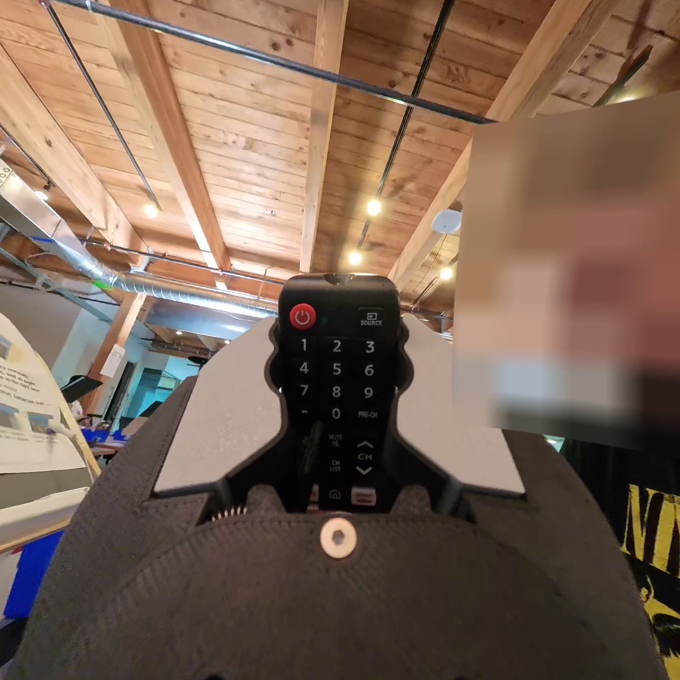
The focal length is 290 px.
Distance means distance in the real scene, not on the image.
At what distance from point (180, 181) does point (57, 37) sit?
108.6 centimetres

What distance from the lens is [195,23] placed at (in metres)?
1.885

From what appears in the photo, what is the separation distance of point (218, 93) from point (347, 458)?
3075 millimetres

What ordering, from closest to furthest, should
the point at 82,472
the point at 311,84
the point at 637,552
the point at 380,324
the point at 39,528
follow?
1. the point at 380,324
2. the point at 39,528
3. the point at 82,472
4. the point at 637,552
5. the point at 311,84

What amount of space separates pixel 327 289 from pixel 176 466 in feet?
0.230

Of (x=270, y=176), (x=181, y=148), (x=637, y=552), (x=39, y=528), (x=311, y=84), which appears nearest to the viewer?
(x=39, y=528)

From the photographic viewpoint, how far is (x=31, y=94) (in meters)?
2.424

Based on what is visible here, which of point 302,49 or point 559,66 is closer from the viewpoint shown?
point 559,66

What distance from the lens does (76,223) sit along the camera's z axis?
392.3 centimetres

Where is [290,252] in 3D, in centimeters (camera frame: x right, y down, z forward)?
(-69.0, -122.2, 401.9)

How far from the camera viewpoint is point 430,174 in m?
2.662

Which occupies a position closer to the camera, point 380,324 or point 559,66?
point 380,324

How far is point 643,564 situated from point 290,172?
3246mm

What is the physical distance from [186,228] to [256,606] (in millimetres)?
4572

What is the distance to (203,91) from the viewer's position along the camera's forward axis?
2261mm

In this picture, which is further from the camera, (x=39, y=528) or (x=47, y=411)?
(x=47, y=411)

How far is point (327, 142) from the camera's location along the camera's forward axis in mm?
2153

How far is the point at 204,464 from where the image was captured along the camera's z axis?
64 mm

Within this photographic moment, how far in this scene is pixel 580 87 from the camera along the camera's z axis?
6.281 feet

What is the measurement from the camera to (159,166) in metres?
2.985

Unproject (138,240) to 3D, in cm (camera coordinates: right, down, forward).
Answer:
(-289.0, -142.5, 412.0)

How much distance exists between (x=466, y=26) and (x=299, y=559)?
266.2 centimetres

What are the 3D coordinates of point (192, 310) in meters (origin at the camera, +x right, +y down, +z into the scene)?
(-2.416, -0.491, 4.711)
